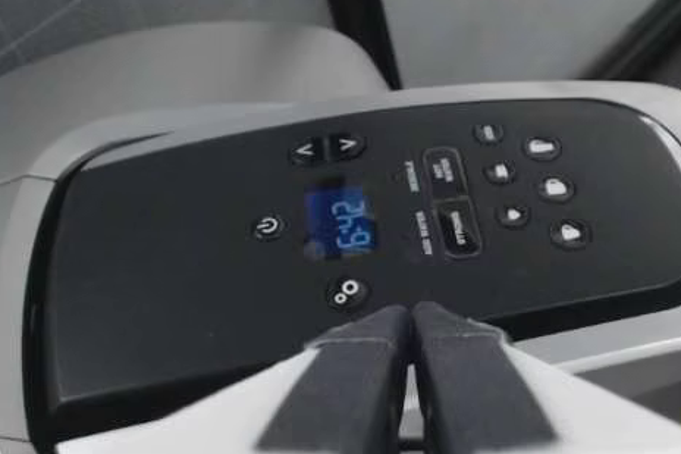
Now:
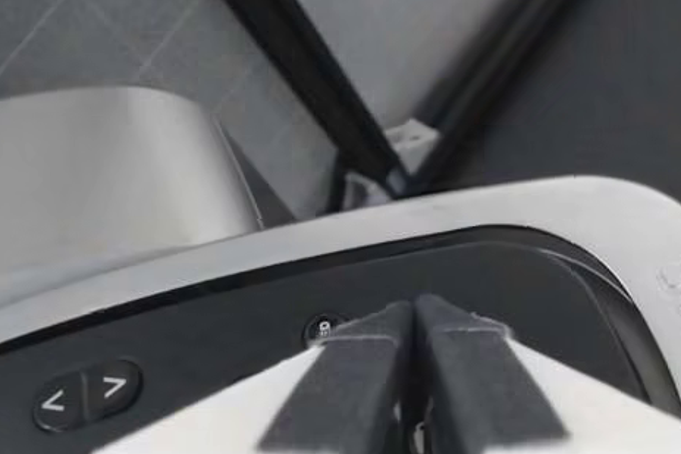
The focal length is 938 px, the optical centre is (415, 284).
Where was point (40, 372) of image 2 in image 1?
[293, 141]
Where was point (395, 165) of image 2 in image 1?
hidden
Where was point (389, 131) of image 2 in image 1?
hidden
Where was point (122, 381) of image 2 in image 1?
[353, 146]
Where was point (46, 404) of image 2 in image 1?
[299, 156]
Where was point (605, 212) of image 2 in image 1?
[665, 102]
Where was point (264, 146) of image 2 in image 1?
hidden
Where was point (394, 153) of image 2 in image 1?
hidden
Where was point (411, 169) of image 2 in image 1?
hidden
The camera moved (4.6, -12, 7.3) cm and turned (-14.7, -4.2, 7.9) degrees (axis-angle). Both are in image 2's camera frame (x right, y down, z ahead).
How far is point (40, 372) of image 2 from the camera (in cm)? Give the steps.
In image 1: (293, 141)
Lens distortion: small
Corrected for the turn = (293, 141) rotated by (14.7, 4.2, -7.9) degrees = (319, -103)
Parallax in y = -103 - 372 = -475 px
Pixels from centre = -103 - 284 = -387 px
Depth = (focal length · move down - pixels from centre · move ahead) / parallax = (938 · (-12) - (-387) · 7.3) / (-475) = (-11256 - (-2825.1)) / (-475) = -8430.9 / (-475) = 17.7 cm
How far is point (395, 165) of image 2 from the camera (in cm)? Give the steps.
In image 1: hidden, so can't triangulate
Estimated depth ≈ 46.2 cm
